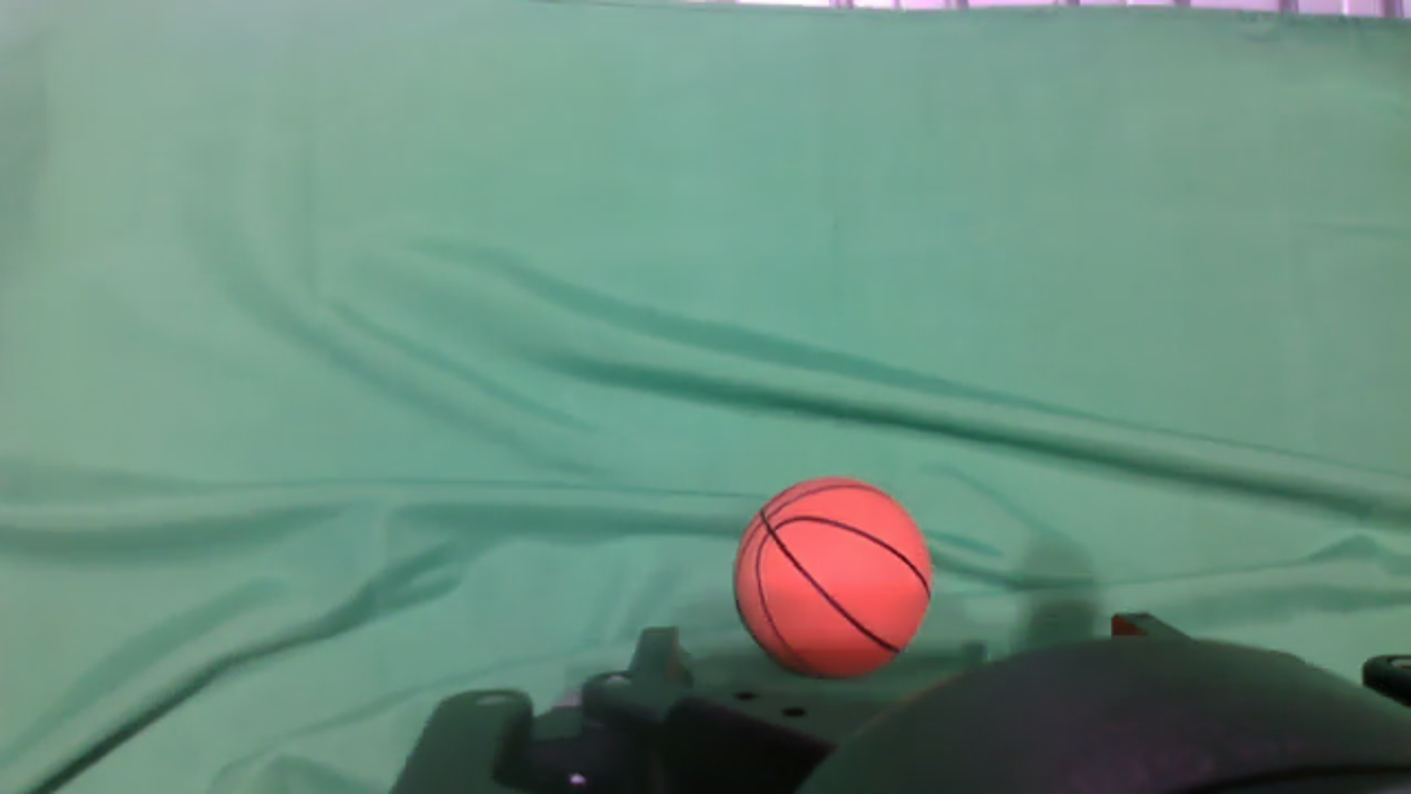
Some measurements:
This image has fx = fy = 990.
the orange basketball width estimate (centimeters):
5.9
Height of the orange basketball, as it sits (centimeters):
5.1
